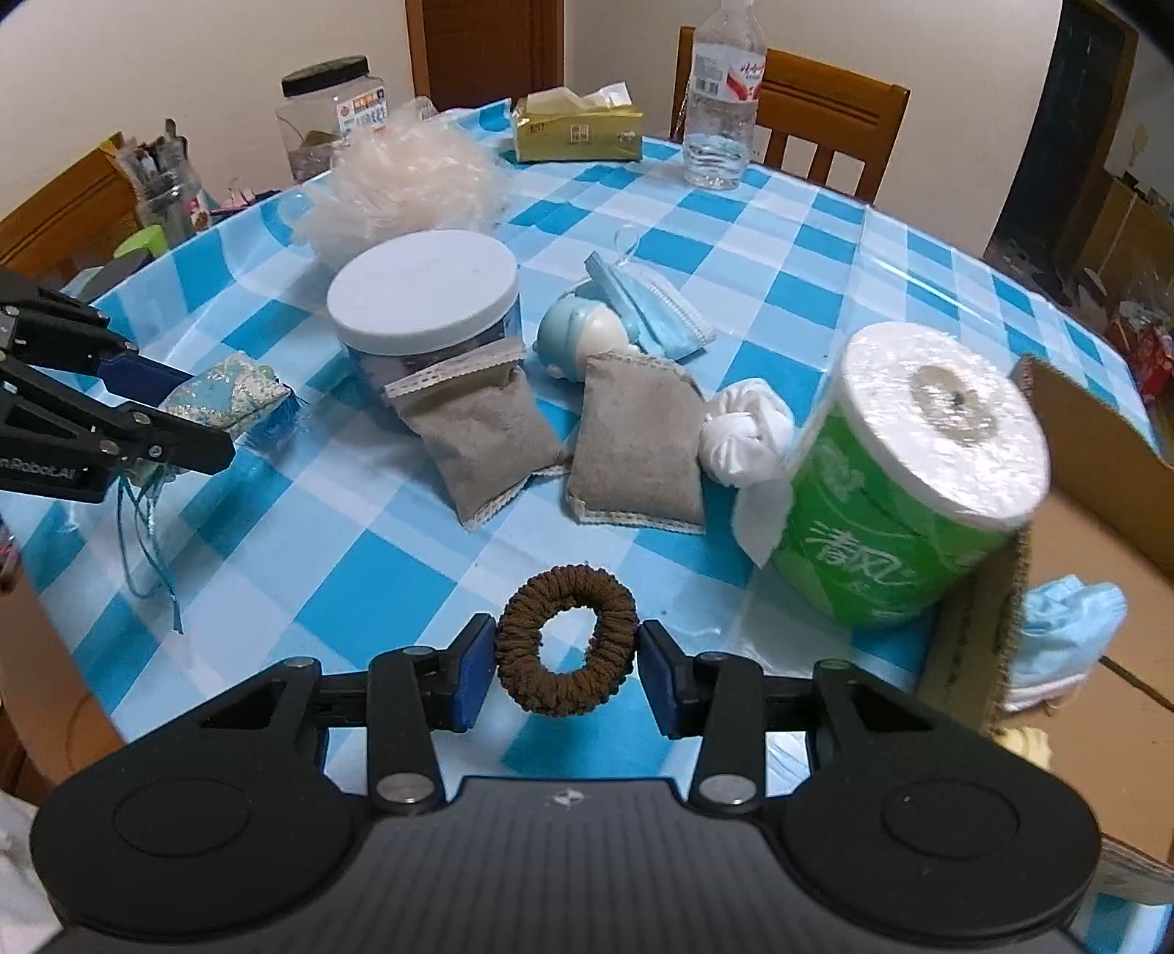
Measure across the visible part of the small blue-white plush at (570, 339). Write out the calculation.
Actual size ≈ 4.6 cm
Edges: (538, 358), (616, 314)
Size in pixels = √((616 - 538)² + (358 - 314)²) = 90 px
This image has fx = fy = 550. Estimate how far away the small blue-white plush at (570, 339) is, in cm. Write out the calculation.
Distance from the camera = focal length × actual size / size in pixels = 550 × 4.6 / 90 = 28.1 cm
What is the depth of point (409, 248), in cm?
26.0
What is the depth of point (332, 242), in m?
0.289
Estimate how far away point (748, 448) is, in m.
0.231
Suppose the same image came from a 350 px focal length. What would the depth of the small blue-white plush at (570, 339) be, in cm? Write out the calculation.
Distance from the camera = focal length × actual size / size in pixels = 350 × 4.6 / 90 = 17.9 cm
